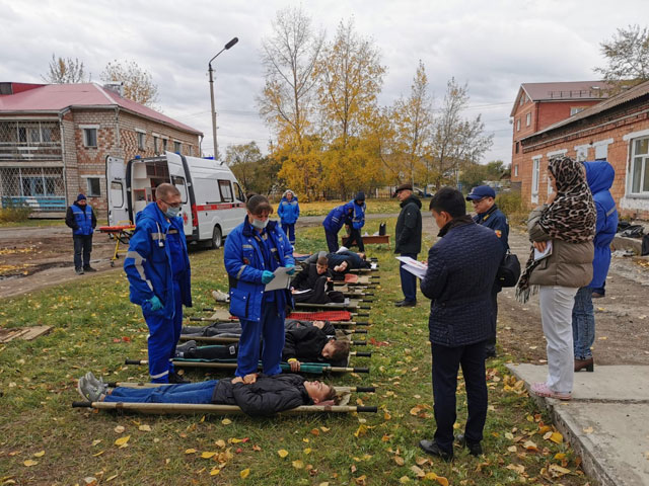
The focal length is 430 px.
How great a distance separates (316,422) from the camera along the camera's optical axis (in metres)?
3.75

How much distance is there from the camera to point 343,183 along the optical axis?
38.3m

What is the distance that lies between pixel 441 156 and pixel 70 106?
3172cm

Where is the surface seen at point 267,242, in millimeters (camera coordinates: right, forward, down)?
(-569, 4273, -5)

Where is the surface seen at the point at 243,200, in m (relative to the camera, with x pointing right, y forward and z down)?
(-3.10, 16.55, -1.62)

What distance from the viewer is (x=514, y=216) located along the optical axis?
859 inches

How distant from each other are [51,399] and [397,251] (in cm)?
530

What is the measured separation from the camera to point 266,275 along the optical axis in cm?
390

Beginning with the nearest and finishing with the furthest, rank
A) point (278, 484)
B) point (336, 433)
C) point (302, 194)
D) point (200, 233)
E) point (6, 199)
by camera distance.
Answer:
1. point (278, 484)
2. point (336, 433)
3. point (200, 233)
4. point (6, 199)
5. point (302, 194)

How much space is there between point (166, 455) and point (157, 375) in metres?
1.16

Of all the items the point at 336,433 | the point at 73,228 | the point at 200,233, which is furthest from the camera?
the point at 200,233

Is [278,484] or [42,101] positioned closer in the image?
[278,484]

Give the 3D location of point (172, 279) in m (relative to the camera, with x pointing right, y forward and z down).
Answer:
(-1.57, 4.45, 0.38)

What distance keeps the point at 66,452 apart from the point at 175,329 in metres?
1.43

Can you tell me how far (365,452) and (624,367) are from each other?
2.93 m

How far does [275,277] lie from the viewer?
399cm

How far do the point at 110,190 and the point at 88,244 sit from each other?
94.5 inches

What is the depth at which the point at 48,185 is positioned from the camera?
98.6 ft

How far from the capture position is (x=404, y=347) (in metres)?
5.66

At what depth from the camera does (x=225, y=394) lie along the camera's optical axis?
12.7ft

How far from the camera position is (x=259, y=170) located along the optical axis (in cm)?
4750

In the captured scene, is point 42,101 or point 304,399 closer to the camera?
point 304,399

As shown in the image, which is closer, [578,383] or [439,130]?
[578,383]
